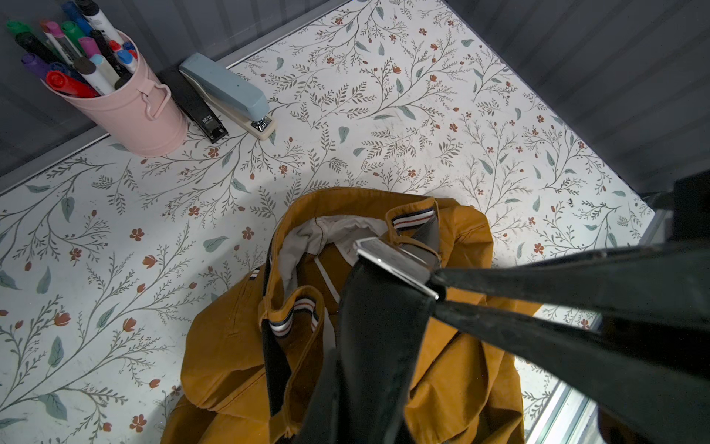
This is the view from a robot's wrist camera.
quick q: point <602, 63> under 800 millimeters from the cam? Yes.
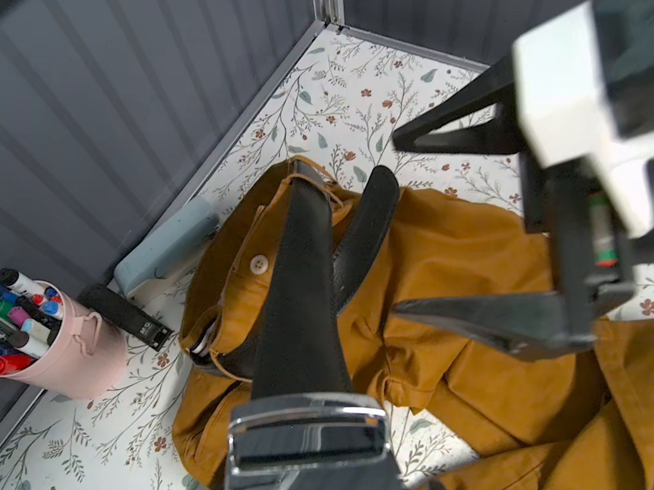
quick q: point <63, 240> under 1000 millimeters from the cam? Yes.
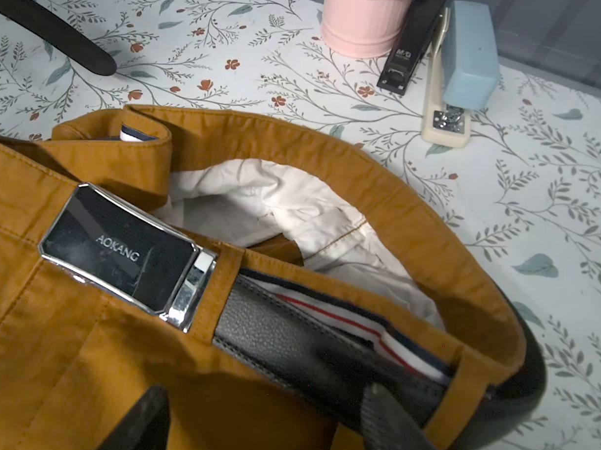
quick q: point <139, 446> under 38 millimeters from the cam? No.
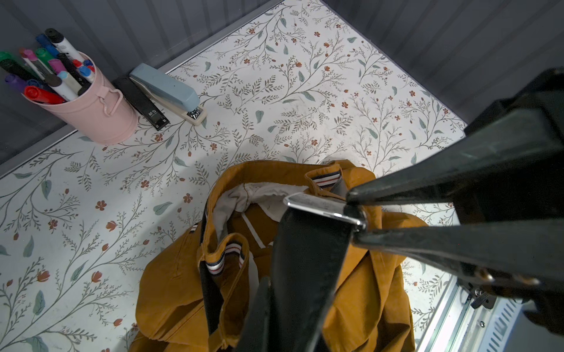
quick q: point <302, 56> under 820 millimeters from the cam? Yes.
